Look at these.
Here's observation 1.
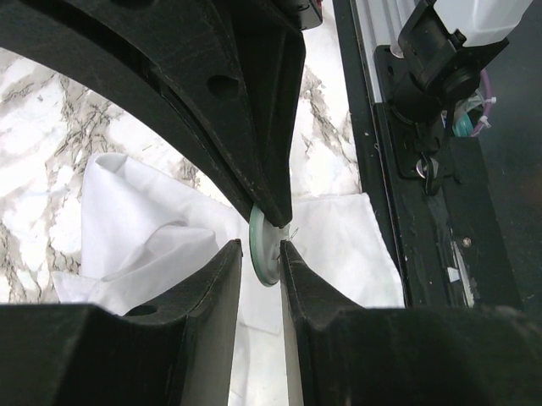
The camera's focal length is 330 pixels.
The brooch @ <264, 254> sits 13.5 cm from the camera.
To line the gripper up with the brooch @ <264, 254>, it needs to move 0.3 cm to the right.
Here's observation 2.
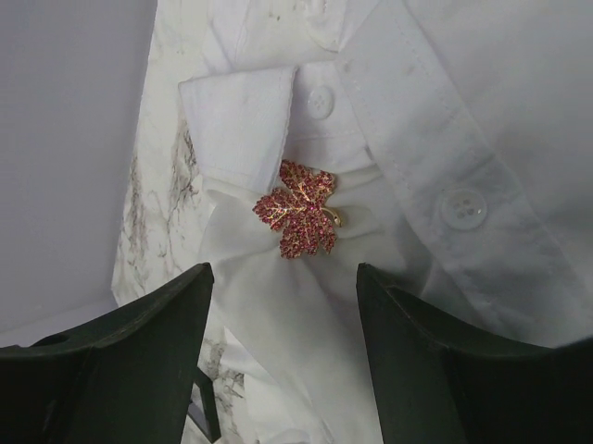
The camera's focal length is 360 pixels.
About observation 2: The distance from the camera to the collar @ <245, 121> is 15.0 cm.
